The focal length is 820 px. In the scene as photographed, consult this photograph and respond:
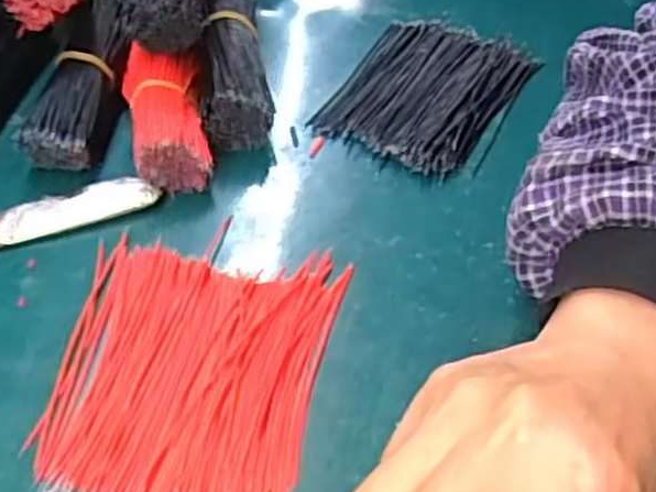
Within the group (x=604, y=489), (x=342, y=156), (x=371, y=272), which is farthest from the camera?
(x=342, y=156)

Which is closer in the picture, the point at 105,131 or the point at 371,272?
the point at 371,272

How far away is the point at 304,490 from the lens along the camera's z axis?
293mm

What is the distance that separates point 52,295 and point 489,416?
19.2 cm

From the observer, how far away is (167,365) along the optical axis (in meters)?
0.310

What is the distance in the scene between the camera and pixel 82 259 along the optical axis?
350 millimetres

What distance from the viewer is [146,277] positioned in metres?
0.341

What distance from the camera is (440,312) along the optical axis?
338 mm

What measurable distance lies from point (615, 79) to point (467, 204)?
87mm

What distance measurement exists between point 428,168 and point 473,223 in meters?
0.034

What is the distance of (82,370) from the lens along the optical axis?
0.317 metres

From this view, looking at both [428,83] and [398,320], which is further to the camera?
[428,83]

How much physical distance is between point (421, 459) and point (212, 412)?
0.096 meters

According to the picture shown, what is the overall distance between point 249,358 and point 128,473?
5.5cm

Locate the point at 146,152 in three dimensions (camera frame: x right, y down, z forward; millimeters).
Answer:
(-74, -40, 353)

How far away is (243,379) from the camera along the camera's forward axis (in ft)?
1.012

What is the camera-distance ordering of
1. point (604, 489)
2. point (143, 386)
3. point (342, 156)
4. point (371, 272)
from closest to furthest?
point (604, 489) < point (143, 386) < point (371, 272) < point (342, 156)

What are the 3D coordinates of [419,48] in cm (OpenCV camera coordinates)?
(5.0, -10.5, 42.8)

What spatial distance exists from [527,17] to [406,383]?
24.2cm

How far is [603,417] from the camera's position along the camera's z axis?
221 millimetres

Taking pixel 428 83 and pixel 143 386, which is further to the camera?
pixel 428 83

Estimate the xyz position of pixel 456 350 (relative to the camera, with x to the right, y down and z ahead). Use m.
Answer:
(0.052, 0.042, 0.327)

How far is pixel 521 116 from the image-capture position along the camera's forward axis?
41.0cm
